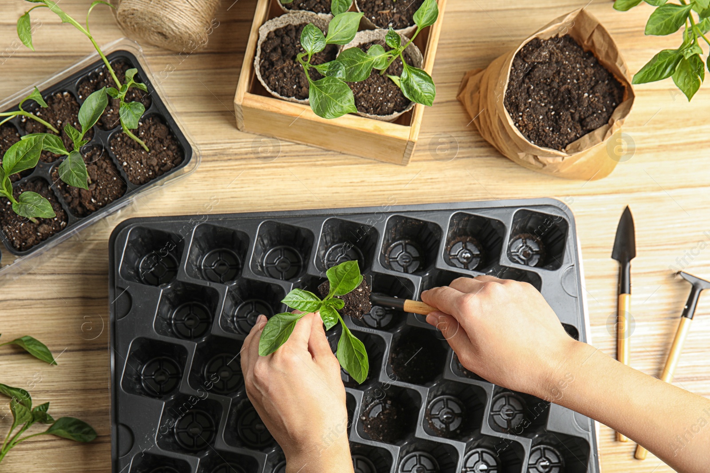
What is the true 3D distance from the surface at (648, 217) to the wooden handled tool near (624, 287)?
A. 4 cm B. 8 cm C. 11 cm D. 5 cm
B
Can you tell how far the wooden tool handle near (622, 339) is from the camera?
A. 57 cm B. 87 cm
A
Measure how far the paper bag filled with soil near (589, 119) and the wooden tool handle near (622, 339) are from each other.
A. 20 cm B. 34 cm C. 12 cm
A
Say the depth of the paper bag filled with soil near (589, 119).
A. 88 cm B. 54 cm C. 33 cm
B
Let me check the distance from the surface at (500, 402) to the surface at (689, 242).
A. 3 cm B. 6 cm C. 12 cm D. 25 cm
D
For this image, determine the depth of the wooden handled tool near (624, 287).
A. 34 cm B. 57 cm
B
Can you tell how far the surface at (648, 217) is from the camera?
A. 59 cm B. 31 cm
A
